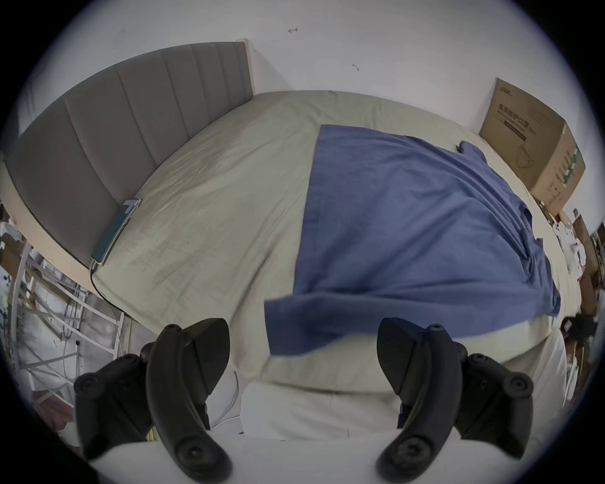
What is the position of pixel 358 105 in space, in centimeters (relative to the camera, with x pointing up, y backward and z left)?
(54.4, -55.4, -22.1)

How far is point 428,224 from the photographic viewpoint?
214 millimetres

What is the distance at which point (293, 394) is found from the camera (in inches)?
4.77

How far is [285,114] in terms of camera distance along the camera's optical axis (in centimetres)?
47.9

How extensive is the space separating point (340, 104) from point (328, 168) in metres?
0.494

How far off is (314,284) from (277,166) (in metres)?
0.220

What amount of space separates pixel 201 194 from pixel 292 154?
0.184 metres

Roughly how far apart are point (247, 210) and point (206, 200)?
0.266 ft

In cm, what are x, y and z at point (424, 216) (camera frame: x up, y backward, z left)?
(3.9, -22.3, -17.9)

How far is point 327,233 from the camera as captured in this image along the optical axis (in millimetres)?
213

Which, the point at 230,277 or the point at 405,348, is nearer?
the point at 405,348

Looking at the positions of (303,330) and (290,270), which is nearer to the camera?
(303,330)

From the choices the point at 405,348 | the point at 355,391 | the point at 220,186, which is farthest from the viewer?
the point at 220,186

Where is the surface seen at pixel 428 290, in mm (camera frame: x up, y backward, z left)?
(-54, -166, -142)

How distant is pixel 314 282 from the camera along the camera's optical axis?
17.7cm

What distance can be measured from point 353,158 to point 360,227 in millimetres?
171

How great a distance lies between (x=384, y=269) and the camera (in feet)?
0.605

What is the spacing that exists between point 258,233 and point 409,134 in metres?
0.522

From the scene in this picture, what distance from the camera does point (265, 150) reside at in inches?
13.17

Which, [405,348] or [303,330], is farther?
[303,330]

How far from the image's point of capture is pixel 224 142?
1.251 ft

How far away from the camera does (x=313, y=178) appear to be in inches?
10.79

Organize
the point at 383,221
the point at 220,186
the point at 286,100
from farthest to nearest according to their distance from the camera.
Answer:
1. the point at 286,100
2. the point at 220,186
3. the point at 383,221
